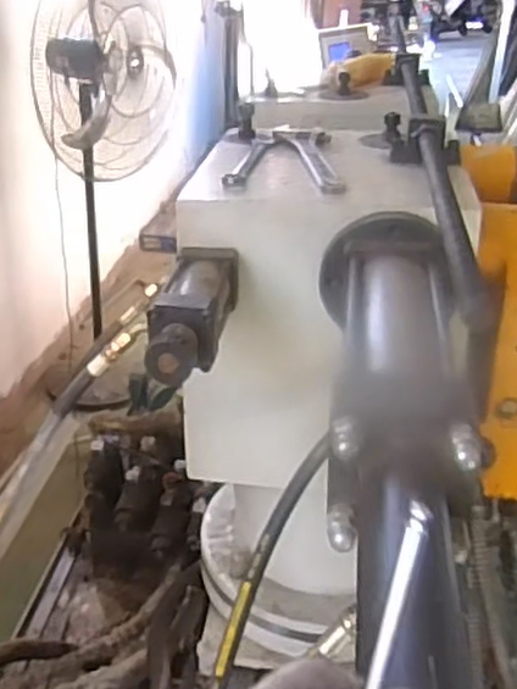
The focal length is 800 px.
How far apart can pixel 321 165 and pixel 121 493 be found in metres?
0.898

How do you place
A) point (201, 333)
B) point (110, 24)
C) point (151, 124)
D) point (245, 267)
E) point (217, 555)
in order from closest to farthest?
1. point (201, 333)
2. point (245, 267)
3. point (217, 555)
4. point (110, 24)
5. point (151, 124)

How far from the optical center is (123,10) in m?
2.507

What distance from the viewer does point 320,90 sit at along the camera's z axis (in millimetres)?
1550

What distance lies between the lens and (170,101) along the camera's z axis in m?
2.806

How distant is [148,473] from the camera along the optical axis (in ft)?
5.528

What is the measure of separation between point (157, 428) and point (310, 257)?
3.060 feet

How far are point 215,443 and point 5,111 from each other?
2.098 metres

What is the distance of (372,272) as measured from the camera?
2.874ft

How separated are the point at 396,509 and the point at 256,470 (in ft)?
1.691

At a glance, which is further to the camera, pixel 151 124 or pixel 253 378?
pixel 151 124

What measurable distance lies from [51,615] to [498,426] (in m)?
0.962

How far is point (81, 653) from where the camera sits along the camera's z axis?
57.50 inches

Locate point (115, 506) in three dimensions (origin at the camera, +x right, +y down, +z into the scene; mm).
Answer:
(-294, 330, 1644)

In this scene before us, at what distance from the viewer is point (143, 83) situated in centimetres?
267.2

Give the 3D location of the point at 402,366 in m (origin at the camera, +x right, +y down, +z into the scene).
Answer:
(0.132, 0.019, 0.745)

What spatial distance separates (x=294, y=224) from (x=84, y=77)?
1.873 meters

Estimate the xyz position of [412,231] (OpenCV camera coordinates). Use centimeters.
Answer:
(16.8, -12.5, 87.8)

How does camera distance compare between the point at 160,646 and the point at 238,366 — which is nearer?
the point at 238,366

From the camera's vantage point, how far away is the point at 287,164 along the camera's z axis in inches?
40.90

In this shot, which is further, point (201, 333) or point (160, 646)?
point (160, 646)

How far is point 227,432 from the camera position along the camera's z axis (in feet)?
3.473

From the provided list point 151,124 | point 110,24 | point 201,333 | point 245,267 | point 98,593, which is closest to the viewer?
point 201,333
